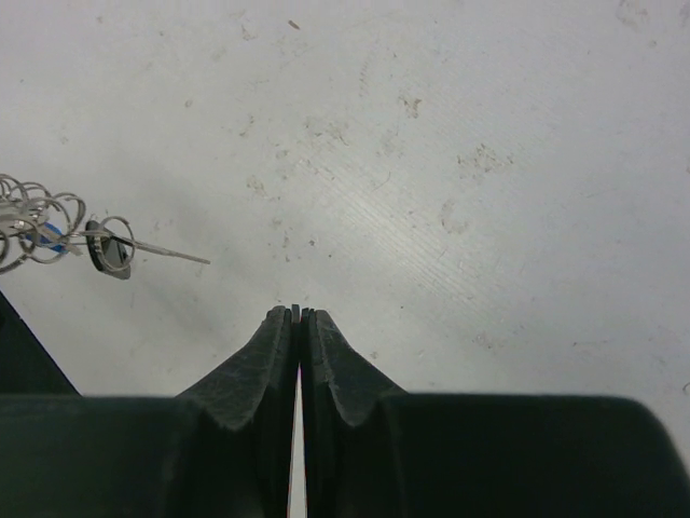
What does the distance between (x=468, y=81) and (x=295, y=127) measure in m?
0.14

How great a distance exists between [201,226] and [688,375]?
35.1cm

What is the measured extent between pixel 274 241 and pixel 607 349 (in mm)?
240

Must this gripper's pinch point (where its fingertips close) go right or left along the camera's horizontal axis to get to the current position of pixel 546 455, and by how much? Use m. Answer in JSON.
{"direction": "right", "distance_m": 0.028}

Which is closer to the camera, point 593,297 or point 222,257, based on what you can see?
point 593,297

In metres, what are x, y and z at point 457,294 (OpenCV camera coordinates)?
(0.078, 0.024, 0.334)

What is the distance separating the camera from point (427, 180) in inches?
13.72

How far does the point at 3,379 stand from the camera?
1.244 feet

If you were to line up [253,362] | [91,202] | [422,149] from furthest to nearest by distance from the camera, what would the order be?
1. [91,202]
2. [422,149]
3. [253,362]

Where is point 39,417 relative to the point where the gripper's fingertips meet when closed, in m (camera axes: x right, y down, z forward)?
(-0.006, -0.007, -0.118)

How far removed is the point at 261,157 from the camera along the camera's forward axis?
373mm

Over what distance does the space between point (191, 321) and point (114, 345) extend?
0.235 ft

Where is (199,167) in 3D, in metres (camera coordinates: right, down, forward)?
(-0.121, -0.076, 0.380)

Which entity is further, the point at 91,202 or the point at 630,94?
the point at 91,202

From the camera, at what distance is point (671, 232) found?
0.32 metres

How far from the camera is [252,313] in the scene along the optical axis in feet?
1.17

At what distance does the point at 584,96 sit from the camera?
1.114 ft

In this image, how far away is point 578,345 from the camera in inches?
12.49

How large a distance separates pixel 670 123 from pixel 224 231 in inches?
12.74

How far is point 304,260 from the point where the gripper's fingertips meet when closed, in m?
0.21

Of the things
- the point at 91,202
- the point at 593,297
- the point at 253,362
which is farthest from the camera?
the point at 91,202

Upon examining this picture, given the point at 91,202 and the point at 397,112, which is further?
the point at 91,202

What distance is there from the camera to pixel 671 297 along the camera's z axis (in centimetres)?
31.3

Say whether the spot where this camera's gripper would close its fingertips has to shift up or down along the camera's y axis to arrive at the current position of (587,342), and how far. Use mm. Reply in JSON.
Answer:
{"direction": "down", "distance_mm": 36}

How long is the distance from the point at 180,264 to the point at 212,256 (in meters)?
0.03

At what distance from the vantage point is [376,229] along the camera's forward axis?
34.9 centimetres

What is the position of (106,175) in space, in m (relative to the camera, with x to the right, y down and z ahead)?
(-0.210, -0.074, 0.395)
